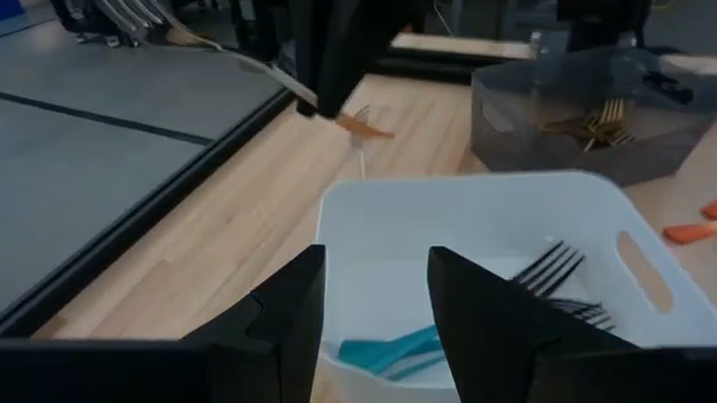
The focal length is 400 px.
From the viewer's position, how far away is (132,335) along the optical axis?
284 millimetres

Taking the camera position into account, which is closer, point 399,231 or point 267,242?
point 399,231

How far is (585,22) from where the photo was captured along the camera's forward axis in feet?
1.545

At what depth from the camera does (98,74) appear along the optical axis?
288.5 centimetres

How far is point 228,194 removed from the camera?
0.405 metres

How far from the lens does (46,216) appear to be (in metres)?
1.695

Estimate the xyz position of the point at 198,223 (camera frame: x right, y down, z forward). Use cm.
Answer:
(-15.2, 2.0, 37.5)

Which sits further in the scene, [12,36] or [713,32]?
[12,36]

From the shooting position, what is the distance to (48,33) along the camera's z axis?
3.696 metres

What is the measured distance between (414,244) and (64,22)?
426.3 cm

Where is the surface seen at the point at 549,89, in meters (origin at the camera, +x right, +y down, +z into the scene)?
(0.218, -0.128, 0.460)

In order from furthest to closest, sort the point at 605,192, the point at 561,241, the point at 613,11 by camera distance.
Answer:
the point at 613,11 > the point at 561,241 > the point at 605,192

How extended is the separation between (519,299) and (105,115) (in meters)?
2.848

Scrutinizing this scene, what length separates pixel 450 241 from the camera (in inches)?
12.50

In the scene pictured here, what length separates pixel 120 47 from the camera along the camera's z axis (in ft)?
10.834

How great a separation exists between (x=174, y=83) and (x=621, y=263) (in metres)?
2.938

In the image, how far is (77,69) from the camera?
296.8cm

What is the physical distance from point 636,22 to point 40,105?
320.6 cm

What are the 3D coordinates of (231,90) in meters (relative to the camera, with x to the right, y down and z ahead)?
(-0.818, -0.713, 2.547)

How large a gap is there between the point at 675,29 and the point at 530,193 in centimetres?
328.1

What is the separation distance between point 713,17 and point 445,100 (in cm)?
340.5

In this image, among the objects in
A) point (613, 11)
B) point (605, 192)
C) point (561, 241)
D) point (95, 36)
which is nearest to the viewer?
point (605, 192)

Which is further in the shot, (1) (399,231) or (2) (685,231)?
(2) (685,231)
